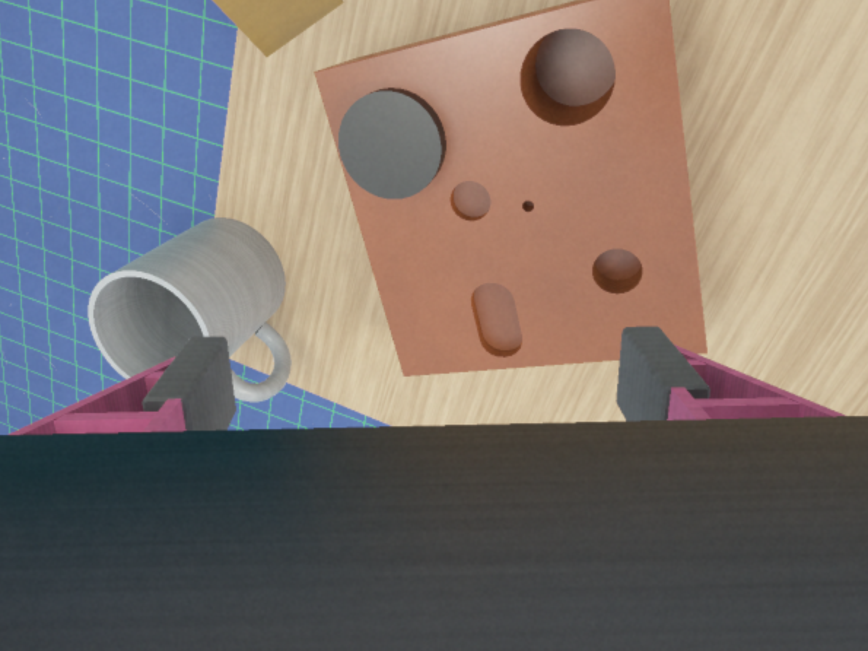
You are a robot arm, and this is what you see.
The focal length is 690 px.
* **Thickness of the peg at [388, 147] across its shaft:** 5 centimeters
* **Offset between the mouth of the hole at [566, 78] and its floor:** 5 centimeters
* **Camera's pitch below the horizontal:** 58 deg
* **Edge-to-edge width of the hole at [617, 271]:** 2 centimeters
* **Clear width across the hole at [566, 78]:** 4 centimeters
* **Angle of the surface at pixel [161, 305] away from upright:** 0 deg
